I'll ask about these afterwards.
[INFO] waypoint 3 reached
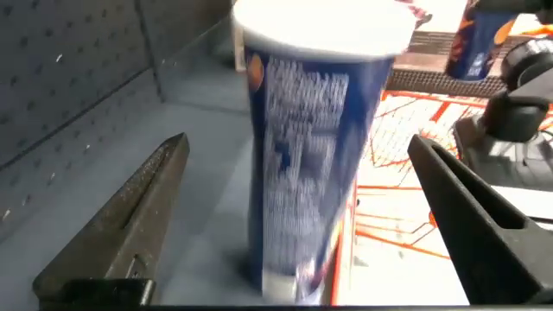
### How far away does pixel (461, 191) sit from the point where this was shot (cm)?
Pixel (461, 191) has a depth from the camera of 9.0 centimeters.

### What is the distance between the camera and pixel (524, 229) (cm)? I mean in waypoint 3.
Pixel (524, 229) lies at roughly 7.6 centimeters from the camera.

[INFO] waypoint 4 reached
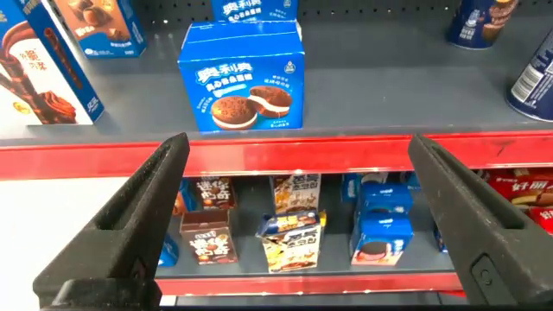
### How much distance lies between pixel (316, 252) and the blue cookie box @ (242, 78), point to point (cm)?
A string stretched from pixel (316, 252) to the blue cookie box @ (242, 78) would measure 41.7 centimeters.

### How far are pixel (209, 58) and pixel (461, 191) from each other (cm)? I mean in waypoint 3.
Pixel (209, 58) and pixel (461, 191) sit about 59.1 centimeters from each other.

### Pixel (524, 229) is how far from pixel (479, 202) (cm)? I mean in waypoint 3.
The Euclidean distance from pixel (479, 202) to pixel (524, 229) measures 1.3 centimeters.

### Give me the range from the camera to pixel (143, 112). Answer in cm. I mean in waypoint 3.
Relative to the camera, pixel (143, 112) sits at a depth of 42.5 centimeters.

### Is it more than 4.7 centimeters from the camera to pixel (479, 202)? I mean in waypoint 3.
Yep.

